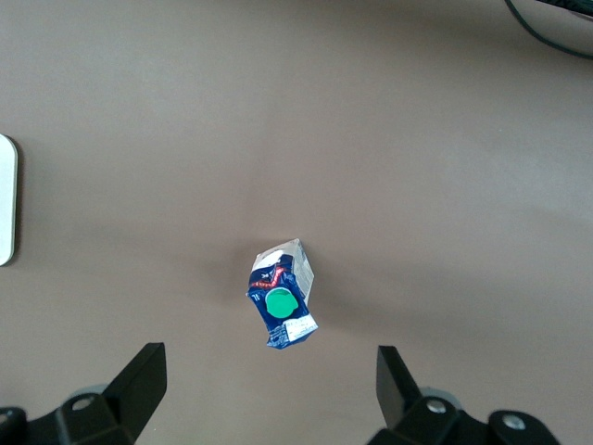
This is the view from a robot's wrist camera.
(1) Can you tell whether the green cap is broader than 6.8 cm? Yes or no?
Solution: no
